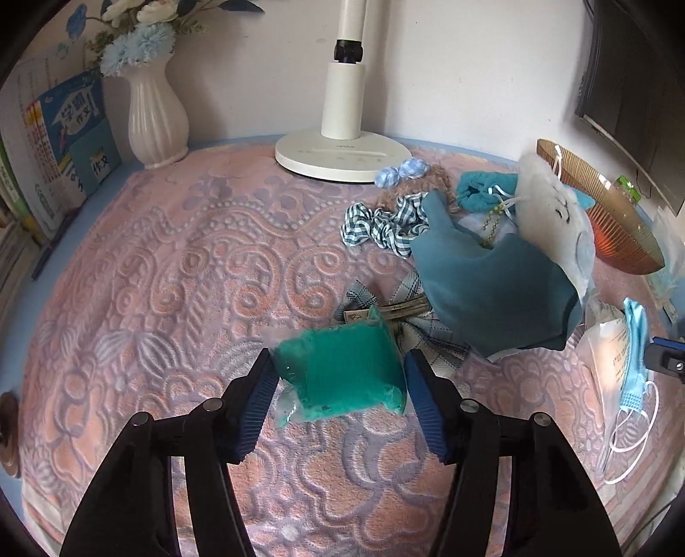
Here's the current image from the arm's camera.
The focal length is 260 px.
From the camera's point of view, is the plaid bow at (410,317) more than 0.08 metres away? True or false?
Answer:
True
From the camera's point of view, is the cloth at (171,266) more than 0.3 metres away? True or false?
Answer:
False
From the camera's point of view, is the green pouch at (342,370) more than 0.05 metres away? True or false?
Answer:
True
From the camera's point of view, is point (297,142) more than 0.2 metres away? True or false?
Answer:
True
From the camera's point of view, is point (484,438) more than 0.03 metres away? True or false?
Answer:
True
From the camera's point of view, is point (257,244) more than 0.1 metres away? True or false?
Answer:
True
